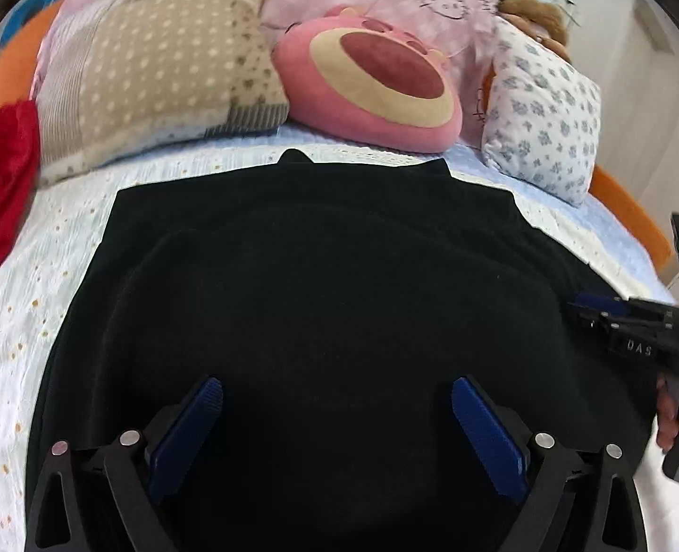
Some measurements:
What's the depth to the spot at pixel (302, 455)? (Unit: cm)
10.3 centimetres
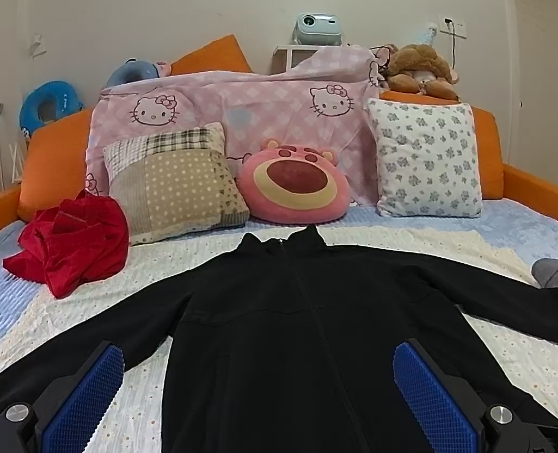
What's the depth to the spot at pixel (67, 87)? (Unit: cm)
121.6 centimetres
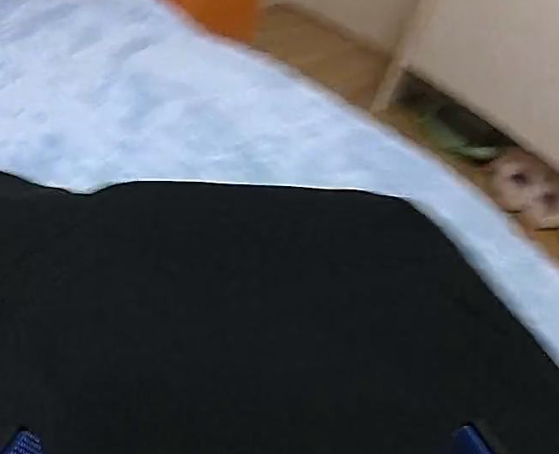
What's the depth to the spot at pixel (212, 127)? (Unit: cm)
42.8 centimetres
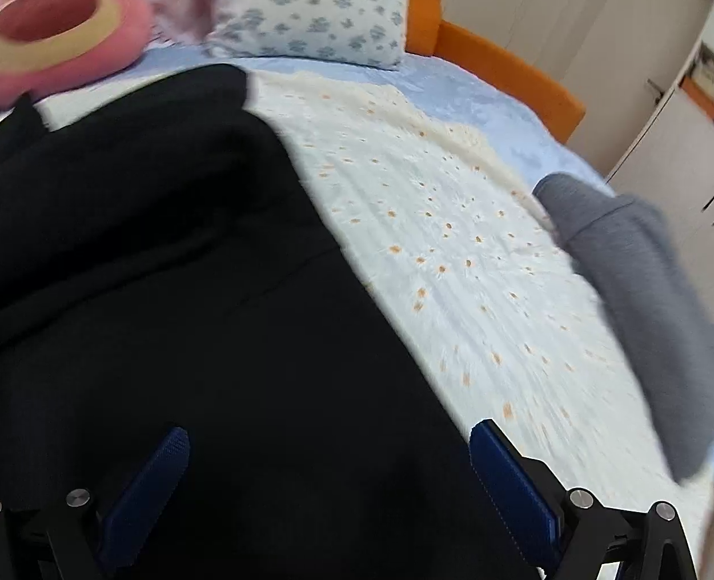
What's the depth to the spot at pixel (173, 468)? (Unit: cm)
8.2 centimetres
